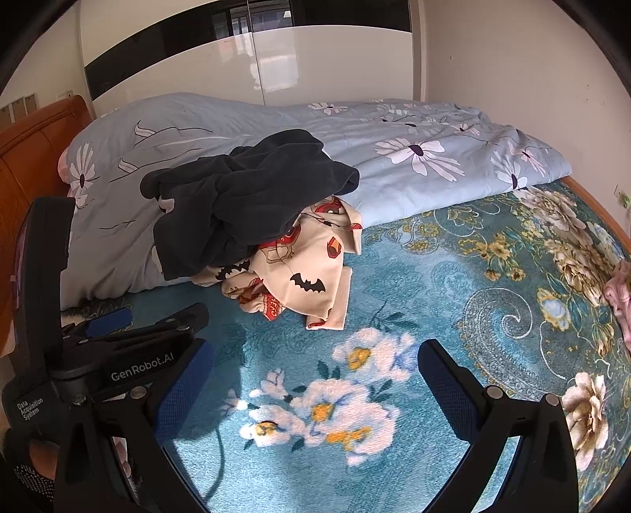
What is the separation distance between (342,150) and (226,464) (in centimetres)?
62.7

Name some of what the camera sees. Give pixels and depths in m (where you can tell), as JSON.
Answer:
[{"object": "wooden headboard", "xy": [23, 157]}, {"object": "bedspread", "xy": [453, 276], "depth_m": 0.315}, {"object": "crumpled dark grey fleece garment", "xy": [245, 197], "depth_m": 0.303}, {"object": "light blue flowered duvet", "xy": [414, 157], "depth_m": 0.463}]

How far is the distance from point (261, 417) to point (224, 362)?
3.29 inches

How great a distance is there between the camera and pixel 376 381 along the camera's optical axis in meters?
0.239

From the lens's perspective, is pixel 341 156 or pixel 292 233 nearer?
pixel 292 233

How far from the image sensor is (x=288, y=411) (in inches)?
8.98

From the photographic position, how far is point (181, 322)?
0.128 meters

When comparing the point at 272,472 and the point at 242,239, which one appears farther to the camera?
the point at 242,239

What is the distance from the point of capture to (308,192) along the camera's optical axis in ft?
1.080

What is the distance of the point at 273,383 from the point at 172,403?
7.92 inches

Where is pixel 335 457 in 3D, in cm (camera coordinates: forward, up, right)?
(19.0, -18.7, 2.1)

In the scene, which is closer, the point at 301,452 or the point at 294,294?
the point at 301,452

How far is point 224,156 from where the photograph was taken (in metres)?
0.328

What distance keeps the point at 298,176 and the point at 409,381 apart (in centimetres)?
31.2

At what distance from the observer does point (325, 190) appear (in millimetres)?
338

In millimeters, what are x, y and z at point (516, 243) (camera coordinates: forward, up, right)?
(338, 52, 384)

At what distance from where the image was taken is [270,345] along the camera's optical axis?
0.282m

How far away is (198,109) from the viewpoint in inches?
22.61
